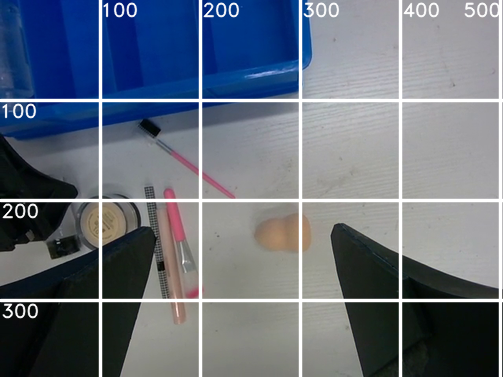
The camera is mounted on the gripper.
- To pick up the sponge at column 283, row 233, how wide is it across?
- 3.1 cm
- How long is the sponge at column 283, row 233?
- 5.6 cm
